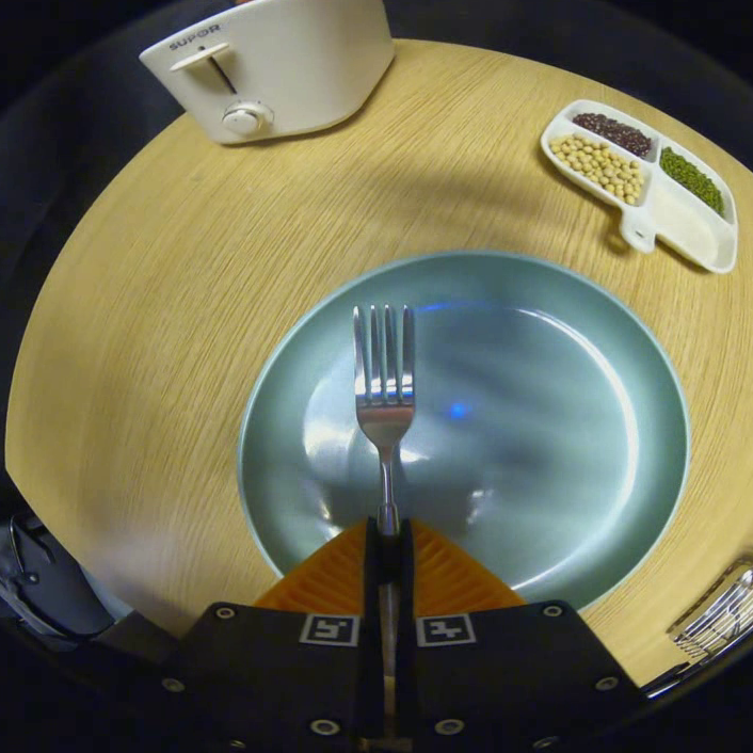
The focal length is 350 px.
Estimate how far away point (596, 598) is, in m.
0.126
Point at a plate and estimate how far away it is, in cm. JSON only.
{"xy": [546, 442], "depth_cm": 16.1}
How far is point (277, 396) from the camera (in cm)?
15.3
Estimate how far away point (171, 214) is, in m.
0.204
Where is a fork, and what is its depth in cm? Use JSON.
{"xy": [385, 431], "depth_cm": 14.8}
